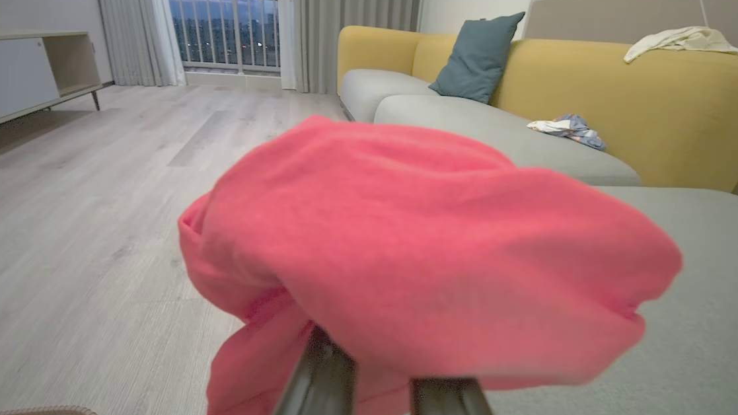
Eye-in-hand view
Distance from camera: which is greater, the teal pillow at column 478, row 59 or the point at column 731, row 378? The teal pillow at column 478, row 59
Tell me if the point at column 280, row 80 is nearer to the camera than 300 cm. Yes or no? No
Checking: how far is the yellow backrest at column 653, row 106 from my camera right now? 93.4 cm
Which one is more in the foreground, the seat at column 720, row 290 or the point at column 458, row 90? The seat at column 720, row 290
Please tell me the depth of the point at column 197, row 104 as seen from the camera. 269.6 cm
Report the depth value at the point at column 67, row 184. 130.6 cm
